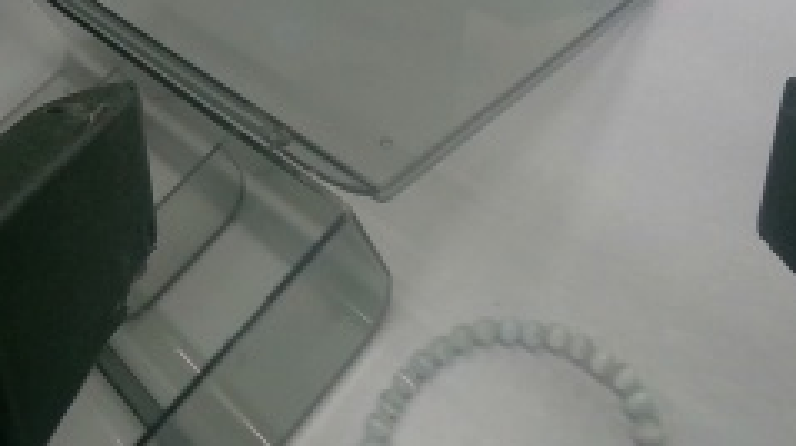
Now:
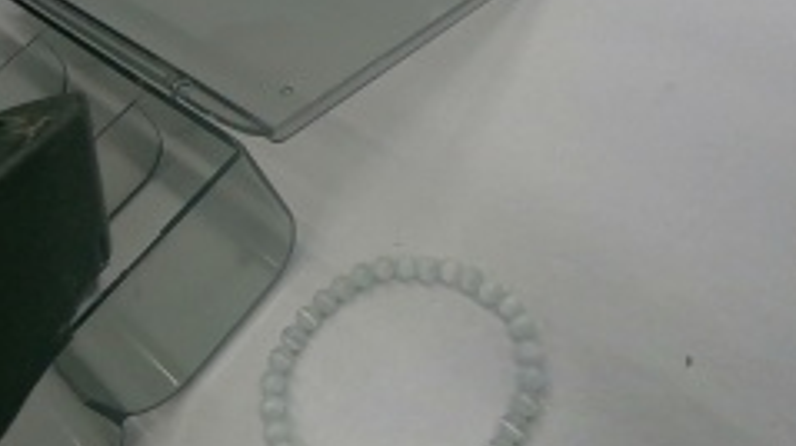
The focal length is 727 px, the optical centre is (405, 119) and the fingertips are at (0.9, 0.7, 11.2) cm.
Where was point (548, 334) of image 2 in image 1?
[668, 412]
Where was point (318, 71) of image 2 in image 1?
[416, 120]
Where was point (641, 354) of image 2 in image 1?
[771, 440]
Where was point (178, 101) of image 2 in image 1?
[276, 154]
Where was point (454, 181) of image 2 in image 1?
[557, 237]
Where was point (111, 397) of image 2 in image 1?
out of view
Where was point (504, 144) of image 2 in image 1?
[609, 199]
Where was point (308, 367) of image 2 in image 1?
[407, 435]
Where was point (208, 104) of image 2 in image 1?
[309, 160]
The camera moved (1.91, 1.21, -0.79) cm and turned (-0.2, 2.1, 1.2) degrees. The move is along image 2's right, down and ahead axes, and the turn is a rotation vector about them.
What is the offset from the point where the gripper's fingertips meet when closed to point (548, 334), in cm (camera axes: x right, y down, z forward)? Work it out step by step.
In image 1: (668, 412)
Lens distortion: small
Without the rotation = (668, 412) rotated by (0.2, -2.1, -1.2) degrees = (644, 400)
Shift in x = 644 − 548 = 96 px
Pixels from centre = 644 − 405 = 239 px
Depth = (focal length × move right − pixels from centre × move ahead) / shift = (727 × 1.91 − 239 × (-0.79)) / 96 = (1388.57 − (-188.81)) / 96 = 1577.38 / 96 = 16.4 cm
Right of the camera = (x − centre x) × depth / focal length = (548 − 405) × 16.4 / 727 = 3.2 cm
Down from the camera = (y − centre y) × depth / focal length = (334 − 119) × 16.4 / 727 = 4.9 cm
From the fingertips = (right, down, depth) − fingertips = (3.2, 4.9, 16.4) − (0.9, 0.7, 11.2) = (2.3, 4.2, 5.2) cm
Would the fingertips close on that exact spot? no
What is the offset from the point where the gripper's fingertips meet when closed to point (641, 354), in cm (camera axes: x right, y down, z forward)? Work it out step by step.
In image 1: (771, 440)
Lens distortion: small
Without the rotation = (771, 440) rotated by (0.2, -2.1, -1.2) degrees = (744, 424)
Shift in x = 744 − 641 = 103 px
Pixels from centre = 744 − 405 = 339 px
Depth = (focal length × move right − pixels from centre × move ahead) / shift = (727 × 1.91 − 339 × (-0.79)) / 103 = (1388.57 − (-267.81)) / 103 = 1656.38 / 103 = 16.1 cm
Right of the camera = (x − centre x) × depth / focal length = (641 − 405) × 16.1 / 727 = 5.2 cm
Down from the camera = (y − centre y) × depth / focal length = (354 − 119) × 16.1 / 727 = 5.2 cm
From the fingertips = (right, down, depth) − fingertips = (5.2, 5.2, 16.1) − (0.9, 0.7, 11.2) = (4.3, 4.5, 4.9) cm
Would the fingertips close on that exact spot? no
